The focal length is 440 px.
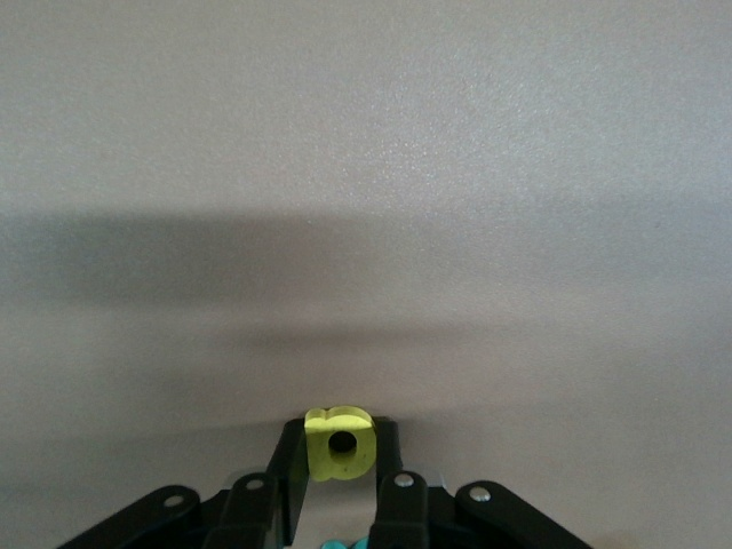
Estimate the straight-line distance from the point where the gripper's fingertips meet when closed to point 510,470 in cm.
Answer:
6.5

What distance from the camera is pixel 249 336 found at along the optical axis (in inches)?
5.89

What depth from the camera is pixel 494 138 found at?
14.6 centimetres

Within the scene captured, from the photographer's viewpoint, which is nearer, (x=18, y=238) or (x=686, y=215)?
(x=18, y=238)

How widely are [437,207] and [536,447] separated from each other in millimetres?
99

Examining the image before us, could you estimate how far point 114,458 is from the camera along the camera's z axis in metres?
0.152

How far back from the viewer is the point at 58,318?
142 mm

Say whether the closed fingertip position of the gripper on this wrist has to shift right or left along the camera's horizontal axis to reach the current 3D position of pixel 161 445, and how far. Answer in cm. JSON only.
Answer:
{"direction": "left", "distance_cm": 6.2}

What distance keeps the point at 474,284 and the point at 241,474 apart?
106mm

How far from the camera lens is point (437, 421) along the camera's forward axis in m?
0.162

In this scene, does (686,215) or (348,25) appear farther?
(686,215)

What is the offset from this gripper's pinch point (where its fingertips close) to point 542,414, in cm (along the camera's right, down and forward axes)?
(7.5, -1.2, 0.1)

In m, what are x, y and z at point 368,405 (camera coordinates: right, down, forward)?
(0.000, 0.045, 0.158)

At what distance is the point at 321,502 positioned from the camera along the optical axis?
163 mm

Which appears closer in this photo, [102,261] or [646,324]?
[102,261]

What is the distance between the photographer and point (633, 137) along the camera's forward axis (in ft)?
0.493

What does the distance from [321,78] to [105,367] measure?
0.118m

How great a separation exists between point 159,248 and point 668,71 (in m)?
0.178

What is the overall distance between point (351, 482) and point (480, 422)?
0.052 m

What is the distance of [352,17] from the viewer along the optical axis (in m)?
0.135

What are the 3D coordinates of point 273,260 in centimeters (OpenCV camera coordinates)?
(-3.1, -0.6, 14.6)

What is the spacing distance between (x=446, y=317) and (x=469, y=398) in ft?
0.106

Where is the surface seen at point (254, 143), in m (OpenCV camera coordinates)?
(-0.036, -0.043, 0.139)

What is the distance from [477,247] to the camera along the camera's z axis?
152 millimetres
